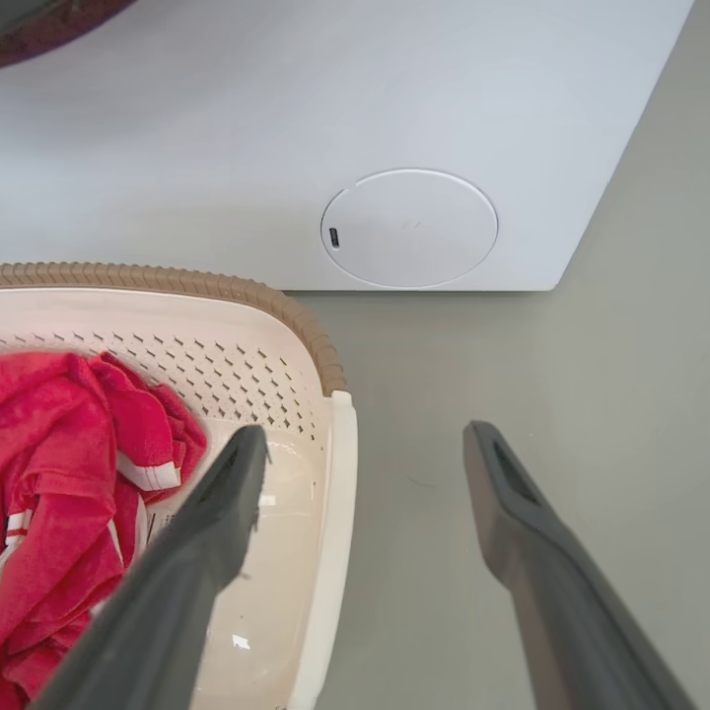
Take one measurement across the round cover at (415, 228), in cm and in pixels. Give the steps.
Actual size ≈ 9.7 cm
Edge pixels: (320, 228), (498, 228)
Size in the image = 498 - 320 = 178 px
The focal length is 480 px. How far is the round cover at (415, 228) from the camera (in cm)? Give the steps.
Distance = focal length × actual size / size in the image = 480 × 9.7 / 178 = 26.2 cm
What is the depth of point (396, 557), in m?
0.304
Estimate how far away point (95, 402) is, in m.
0.273
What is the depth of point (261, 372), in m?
0.267
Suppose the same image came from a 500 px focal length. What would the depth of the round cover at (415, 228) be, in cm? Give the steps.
Distance = focal length × actual size / size in the image = 500 × 9.7 / 178 = 27.2 cm
